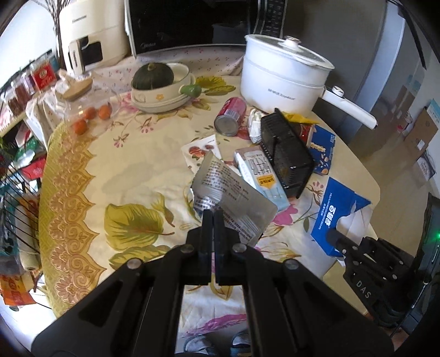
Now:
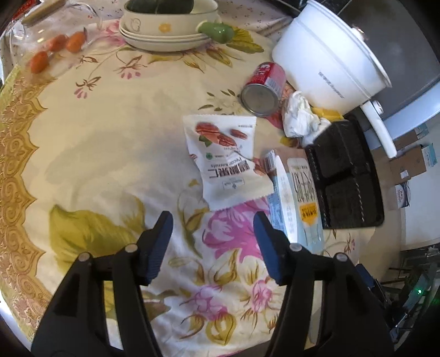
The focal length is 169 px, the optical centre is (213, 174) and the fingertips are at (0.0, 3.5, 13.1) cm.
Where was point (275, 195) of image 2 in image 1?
[242, 176]
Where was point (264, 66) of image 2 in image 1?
[227, 102]
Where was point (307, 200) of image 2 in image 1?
[263, 173]
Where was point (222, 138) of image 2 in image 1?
[204, 153]
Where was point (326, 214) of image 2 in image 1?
[282, 180]
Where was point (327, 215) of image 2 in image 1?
[282, 180]
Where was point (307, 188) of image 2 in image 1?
[263, 166]
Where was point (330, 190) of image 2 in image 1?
[276, 161]
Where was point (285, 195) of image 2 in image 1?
[245, 173]
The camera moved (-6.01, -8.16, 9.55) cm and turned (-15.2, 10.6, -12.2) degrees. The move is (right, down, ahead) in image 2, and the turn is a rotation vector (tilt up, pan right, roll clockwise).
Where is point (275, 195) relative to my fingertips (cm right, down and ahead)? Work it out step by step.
In image 1: (242, 176)
Lens distortion: small
Corrected for the turn = (242, 176) rotated by (15.2, -10.6, 12.2) degrees = (215, 134)
Shift in y = 134 - 195 = -61 px
Pixels from centre = 134 - 174 = -40 px
Depth = (focal length * move down - pixels from centre * move ahead) / shift = (169 * (-8.16) - (-40) * 9.55) / (-61) = (-1379.04 - (-382)) / (-61) = -997.04 / (-61) = 16.3 cm
Right of the camera ≈ 6.4 cm
Down from the camera ≈ 2.2 cm
Offset = (right, down, depth) - fingertips = (6.4, 2.2, 16.3) - (0.0, 3.5, 13.1) = (6.4, -1.3, 3.2) cm
Between the fingers? no
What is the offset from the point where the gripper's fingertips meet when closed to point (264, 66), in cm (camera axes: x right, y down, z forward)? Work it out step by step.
In image 1: (227, 102)
Lens distortion: too large to triangulate
Depth by eye ≈ 19.4 cm
Right of the camera ≈ 7.3 cm
Down from the camera ≈ -15.2 cm
Offset = (right, down, depth) - fingertips = (7.3, -15.2, 19.4) - (0.0, 3.5, 13.1) = (7.3, -18.7, 6.3) cm
Between the fingers? no
